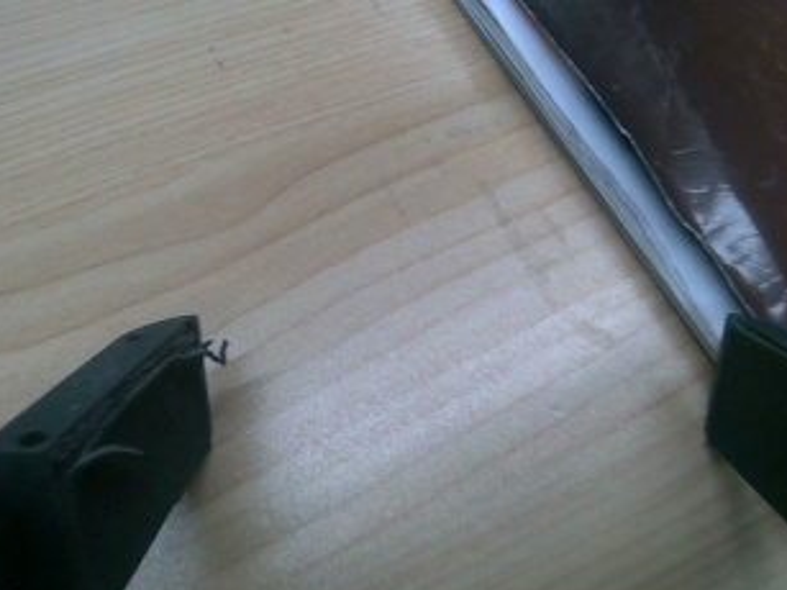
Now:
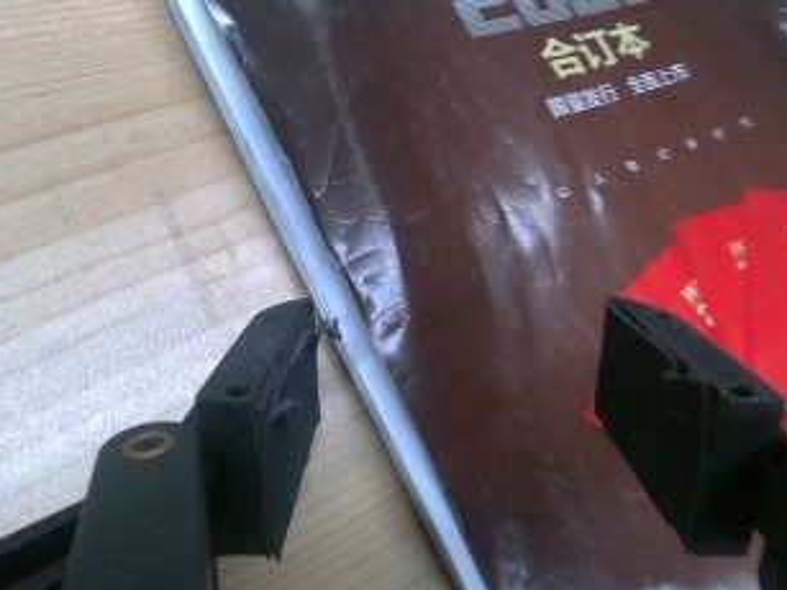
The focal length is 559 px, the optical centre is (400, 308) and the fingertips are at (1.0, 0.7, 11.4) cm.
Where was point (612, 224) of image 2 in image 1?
out of view
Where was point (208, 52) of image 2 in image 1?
[521, 43]
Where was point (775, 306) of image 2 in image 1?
out of view
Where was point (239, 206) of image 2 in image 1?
[561, 191]
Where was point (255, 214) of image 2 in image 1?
[578, 197]
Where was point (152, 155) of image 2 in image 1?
[470, 149]
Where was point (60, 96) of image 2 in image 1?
[383, 104]
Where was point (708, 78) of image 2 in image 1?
out of view
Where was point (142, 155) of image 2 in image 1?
[461, 150]
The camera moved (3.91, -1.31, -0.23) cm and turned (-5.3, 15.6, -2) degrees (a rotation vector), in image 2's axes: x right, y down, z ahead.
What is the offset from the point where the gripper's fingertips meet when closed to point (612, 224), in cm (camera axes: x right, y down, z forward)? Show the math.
In image 1: out of view, so can't triangulate
Estimated depth ~ 13.6 cm
Right of the camera = (x - centre x) * depth / focal length = (612 - 400) * 13.6 / 559 = 5.2 cm
Down from the camera = (y - centre y) * depth / focal length = (224 - 308) * 13.6 / 559 = -2.0 cm
From the fingertips = (right, down, depth) - fingertips = (5.2, -2.0, 13.6) - (1.0, 0.7, 11.4) = (4.2, -2.7, 2.2) cm
Is that point where the fingertips would close? no
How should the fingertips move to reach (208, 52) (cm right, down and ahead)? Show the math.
In image 1: (521, 43)
Lens distortion: small
Corrected for the turn = (521, 43) rotated by (5.3, -15.6, 2) degrees = (379, -14)
Parallax in x = 379 - 208 = 171 px
Pixels from centre = 379 - 400 = -21 px
Depth = (focal length * move right - pixels from centre * move ahead) / parallax = (559 * 3.91 - (-21) * (-0.23)) / 171 = (2185.69 - 4.83) / 171 = 2180.86 / 171 = 12.8 cm
Right of the camera = (x - centre x) * depth / focal length = (208 - 400) * 12.8 / 559 = -4.4 cm
Down from the camera = (y - centre y) * depth / focal length = (52 - 308) * 12.8 / 559 = -5.9 cm
From the fingertips = (right, down, depth) - fingertips = (-4.4, -5.9, 12.8) - (1.0, 0.7, 11.4) = (-5.4, -6.6, 1.4) cm
Is that point where the fingertips would close? no
